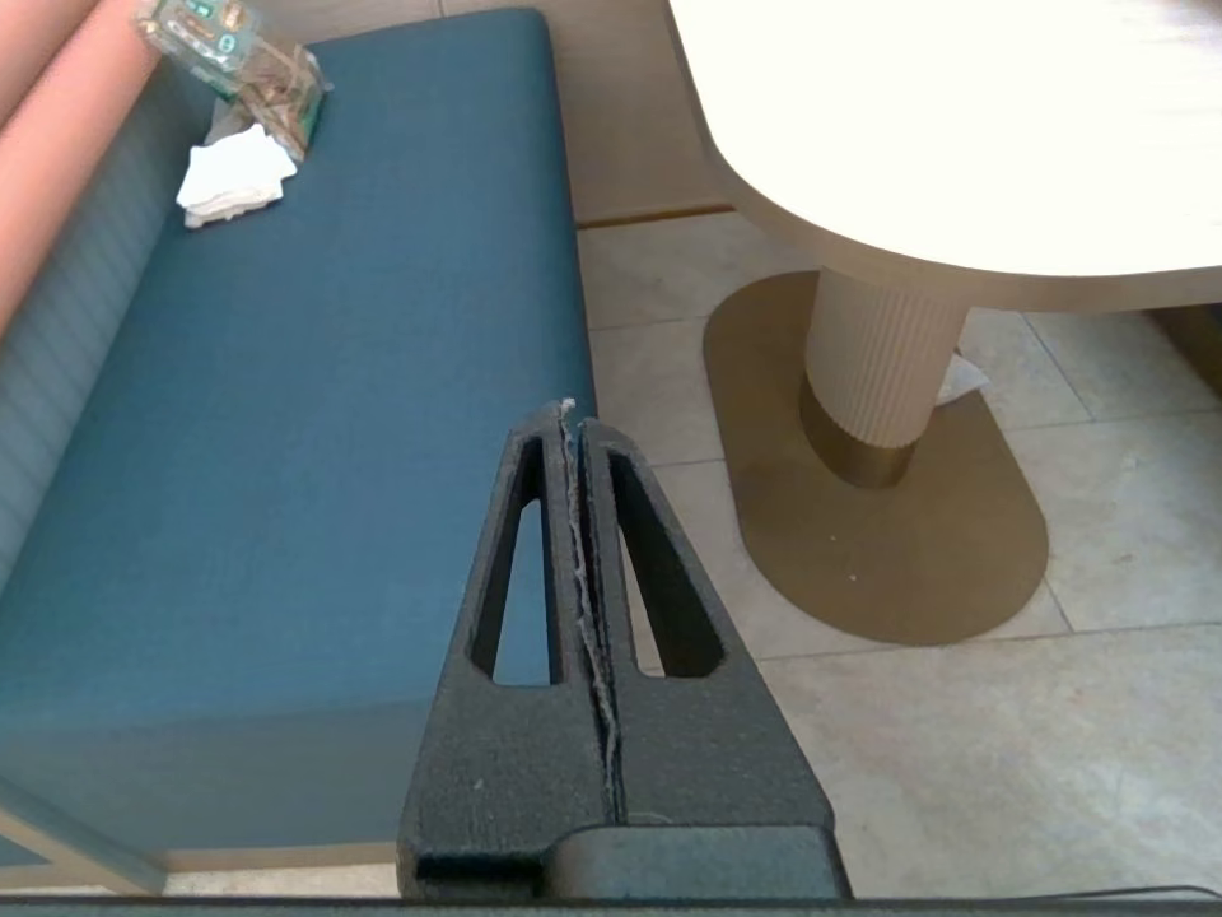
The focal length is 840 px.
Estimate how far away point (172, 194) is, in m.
1.121
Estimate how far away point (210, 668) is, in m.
0.624
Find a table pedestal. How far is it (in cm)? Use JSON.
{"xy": [886, 504], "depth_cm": 115.8}
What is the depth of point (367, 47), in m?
1.340
